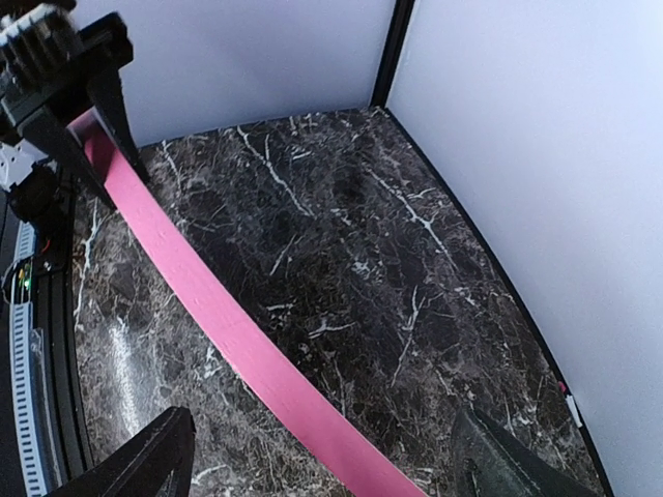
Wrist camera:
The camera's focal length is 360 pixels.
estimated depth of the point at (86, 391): 38.9 cm
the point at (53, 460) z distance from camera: 32.3 cm
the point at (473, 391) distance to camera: 46.5 cm
